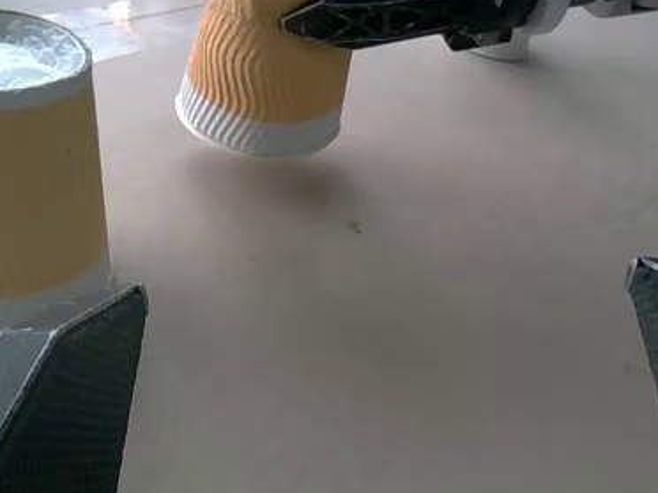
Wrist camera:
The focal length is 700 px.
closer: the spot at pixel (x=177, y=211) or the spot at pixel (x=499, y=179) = the spot at pixel (x=177, y=211)
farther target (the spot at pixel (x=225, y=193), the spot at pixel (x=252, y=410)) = the spot at pixel (x=225, y=193)
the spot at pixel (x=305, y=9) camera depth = 0.265 metres
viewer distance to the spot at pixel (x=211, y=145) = 0.331 metres
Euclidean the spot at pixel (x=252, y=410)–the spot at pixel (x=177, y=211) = 0.102 metres
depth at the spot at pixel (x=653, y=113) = 0.484 metres
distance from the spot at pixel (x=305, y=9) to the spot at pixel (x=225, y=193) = 0.085 metres
